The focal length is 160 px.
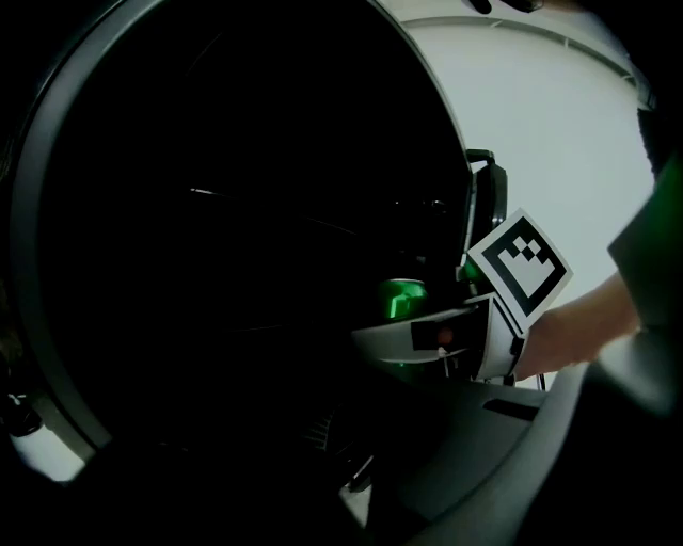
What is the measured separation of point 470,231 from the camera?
208 millimetres
